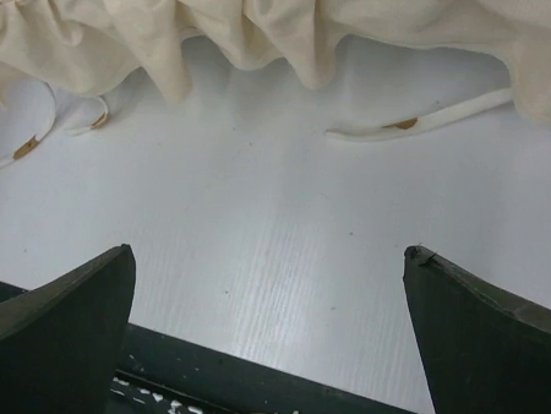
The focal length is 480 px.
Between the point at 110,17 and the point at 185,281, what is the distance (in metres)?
0.198

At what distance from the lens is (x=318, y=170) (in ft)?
1.161

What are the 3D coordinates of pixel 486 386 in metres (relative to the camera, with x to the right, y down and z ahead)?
(0.041, 0.035, 0.094)

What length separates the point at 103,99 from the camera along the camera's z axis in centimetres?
43.4

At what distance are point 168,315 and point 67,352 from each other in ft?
0.936

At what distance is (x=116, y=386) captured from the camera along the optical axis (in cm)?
38.2

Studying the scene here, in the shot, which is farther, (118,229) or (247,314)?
(118,229)

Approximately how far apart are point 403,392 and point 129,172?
0.910ft

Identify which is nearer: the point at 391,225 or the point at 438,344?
the point at 438,344

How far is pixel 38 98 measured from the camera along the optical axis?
0.464 m

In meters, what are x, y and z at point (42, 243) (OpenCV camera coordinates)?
(-0.213, 0.033, 0.434)

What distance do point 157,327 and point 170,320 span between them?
0.013m

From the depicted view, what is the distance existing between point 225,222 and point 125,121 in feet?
0.451

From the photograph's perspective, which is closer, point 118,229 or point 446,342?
point 446,342

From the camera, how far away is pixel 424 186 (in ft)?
1.071

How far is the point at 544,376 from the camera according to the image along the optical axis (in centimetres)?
7.4

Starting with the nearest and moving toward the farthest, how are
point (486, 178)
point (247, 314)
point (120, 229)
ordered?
1. point (486, 178)
2. point (247, 314)
3. point (120, 229)

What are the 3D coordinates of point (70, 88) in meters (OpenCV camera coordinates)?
(-0.156, -0.090, 0.361)

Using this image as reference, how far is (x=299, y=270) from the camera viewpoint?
34.8 centimetres

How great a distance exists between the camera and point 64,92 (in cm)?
45.3

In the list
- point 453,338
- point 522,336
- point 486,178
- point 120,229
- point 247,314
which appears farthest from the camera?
point 120,229

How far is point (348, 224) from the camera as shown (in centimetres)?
34.0
